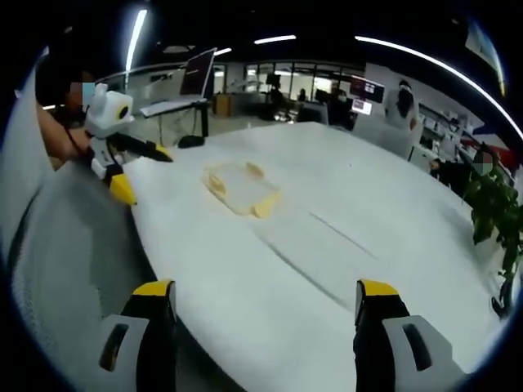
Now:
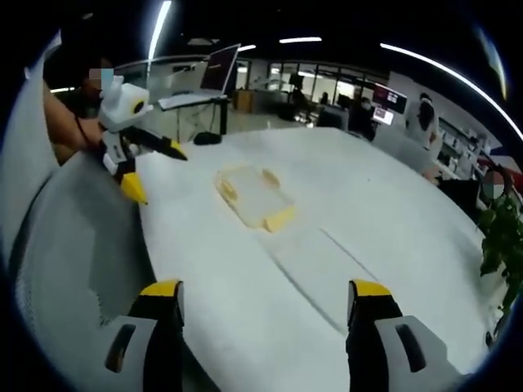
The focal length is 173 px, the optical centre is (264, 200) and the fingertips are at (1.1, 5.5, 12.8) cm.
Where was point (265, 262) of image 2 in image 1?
[257, 246]
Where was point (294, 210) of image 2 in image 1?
[280, 196]
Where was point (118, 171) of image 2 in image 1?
[107, 174]
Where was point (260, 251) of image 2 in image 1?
[251, 236]
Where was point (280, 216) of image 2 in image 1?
[267, 202]
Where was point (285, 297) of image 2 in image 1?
[282, 276]
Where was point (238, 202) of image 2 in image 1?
[226, 194]
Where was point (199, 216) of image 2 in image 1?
[190, 210]
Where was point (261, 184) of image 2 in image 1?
[245, 177]
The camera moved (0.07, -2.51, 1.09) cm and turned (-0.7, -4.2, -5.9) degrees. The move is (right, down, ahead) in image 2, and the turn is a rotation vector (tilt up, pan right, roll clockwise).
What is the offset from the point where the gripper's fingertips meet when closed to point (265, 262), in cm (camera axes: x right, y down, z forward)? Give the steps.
Match in image 1: (257, 246)
Lens distortion: too large to triangulate
Depth ≈ 23.2 cm
Right of the camera ≈ 0.3 cm
Down from the camera ≈ 8.7 cm
From the fingertips = (right, down, depth) − fingertips = (0.3, 8.7, 23.2) − (1.1, 5.5, 12.8) = (-0.8, 3.2, 10.4) cm
Would the fingertips close on that exact spot? no
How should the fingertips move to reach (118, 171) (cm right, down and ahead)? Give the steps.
Match in image 1: (107, 174)
Lens distortion: too large to triangulate
Depth ≈ 17.0 cm
Right of the camera ≈ -19.6 cm
Down from the camera ≈ -3.9 cm
From the fingertips = (right, down, depth) − fingertips = (-19.6, -3.9, 17.0) − (1.1, 5.5, 12.8) = (-20.7, -9.4, 4.2) cm
Would the fingertips close on that exact spot? no
